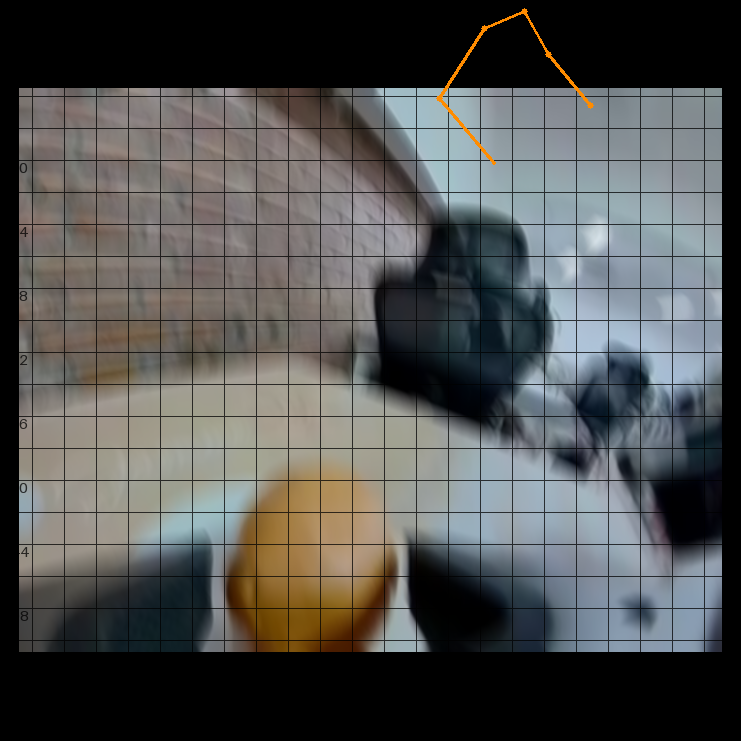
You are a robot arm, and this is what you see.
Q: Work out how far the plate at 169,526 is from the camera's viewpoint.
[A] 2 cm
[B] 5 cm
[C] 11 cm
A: C
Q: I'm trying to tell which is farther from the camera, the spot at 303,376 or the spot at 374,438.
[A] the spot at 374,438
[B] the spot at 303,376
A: B
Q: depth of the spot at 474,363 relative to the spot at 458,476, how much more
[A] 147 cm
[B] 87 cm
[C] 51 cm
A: C
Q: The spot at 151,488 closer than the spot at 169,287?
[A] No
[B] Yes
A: B
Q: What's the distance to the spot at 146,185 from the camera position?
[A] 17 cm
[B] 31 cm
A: B
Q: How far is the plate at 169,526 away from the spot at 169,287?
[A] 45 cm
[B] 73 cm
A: A
